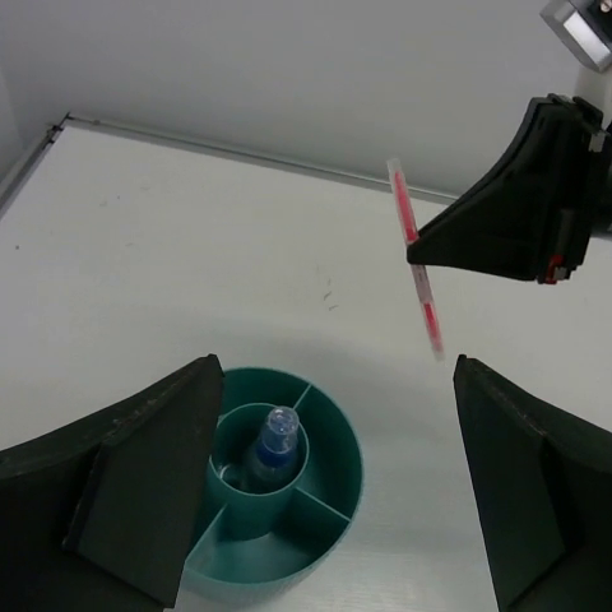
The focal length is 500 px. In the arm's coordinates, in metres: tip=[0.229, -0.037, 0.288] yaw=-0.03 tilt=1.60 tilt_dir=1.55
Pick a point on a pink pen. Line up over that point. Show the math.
Pink pen: pixel (423, 300)
Going straight down, the gripper lands at: (248, 583)
Gap right in the image ~ 0.081 m
Gap up in the image ~ 0.140 m
Image right, in the arm's axes = (cos(yaw), sin(yaw)) = (cos(-0.03), sin(-0.03)) = (1.000, -0.030)
Image up, in the arm's axes = (-sin(yaw), cos(yaw)) = (0.030, 1.000)
Move = gap right * image right + gap up * image up = 0.081 * (1.000, -0.030) + 0.140 * (0.030, 1.000) = (0.085, 0.138) m
Target = tip + move = (0.229, -0.037) + (0.085, 0.138) = (0.314, 0.101) m
Distance to move = sqrt(0.085**2 + 0.138**2) = 0.162 m
Lined up before the move (within 0.02 m)? 0.162 >= 0.02, so no
